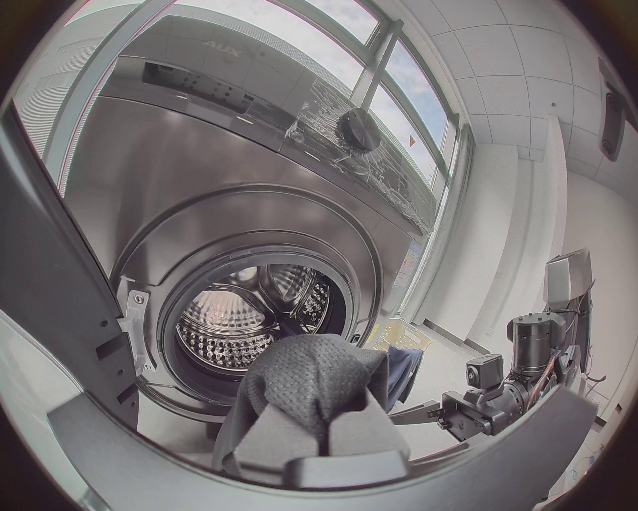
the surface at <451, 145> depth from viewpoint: 170.0 cm
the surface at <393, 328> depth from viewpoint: 97.6 cm
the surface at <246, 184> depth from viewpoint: 16.4 cm
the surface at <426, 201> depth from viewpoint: 33.3 cm
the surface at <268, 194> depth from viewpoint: 18.2 cm
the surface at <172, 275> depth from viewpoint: 15.4 cm
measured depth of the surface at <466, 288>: 171.3 cm
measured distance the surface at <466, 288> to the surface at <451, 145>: 187.9 cm
